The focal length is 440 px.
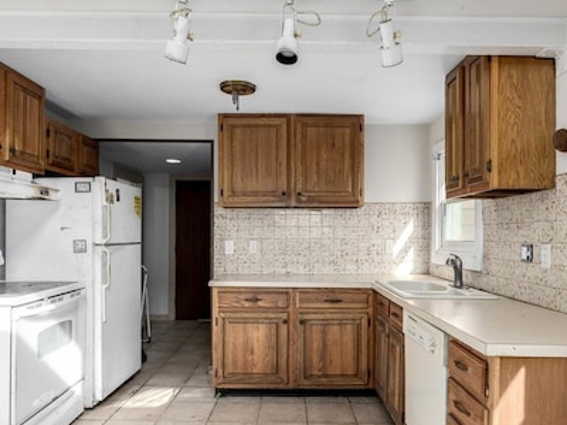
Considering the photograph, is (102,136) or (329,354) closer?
(329,354)

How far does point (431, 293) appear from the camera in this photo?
8.24 ft

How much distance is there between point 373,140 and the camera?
12.9 feet

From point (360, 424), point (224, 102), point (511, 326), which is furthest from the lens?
point (224, 102)

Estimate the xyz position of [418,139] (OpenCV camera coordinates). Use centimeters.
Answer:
(120, -64, 393)

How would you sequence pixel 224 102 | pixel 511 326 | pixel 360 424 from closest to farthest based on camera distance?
pixel 511 326, pixel 360 424, pixel 224 102

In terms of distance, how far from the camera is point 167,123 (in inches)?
158

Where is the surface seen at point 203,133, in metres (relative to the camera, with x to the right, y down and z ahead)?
(-0.71, -0.69, 3.99)

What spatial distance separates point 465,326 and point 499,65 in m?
1.30

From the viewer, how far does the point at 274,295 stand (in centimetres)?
325

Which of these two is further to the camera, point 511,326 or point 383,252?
point 383,252

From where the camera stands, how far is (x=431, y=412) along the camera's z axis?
6.20ft

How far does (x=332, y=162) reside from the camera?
3.60 m

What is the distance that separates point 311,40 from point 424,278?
2214 millimetres

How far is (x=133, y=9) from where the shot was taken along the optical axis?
2017 mm

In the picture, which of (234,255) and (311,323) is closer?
(311,323)

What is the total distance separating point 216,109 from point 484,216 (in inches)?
84.5

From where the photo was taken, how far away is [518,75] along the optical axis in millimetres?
2145

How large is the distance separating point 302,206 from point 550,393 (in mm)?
2399

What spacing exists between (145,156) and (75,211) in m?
1.96

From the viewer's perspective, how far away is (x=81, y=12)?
2051 millimetres

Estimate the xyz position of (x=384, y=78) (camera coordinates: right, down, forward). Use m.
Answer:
(0.65, -0.85, 2.87)

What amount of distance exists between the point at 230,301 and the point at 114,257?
37.1 inches
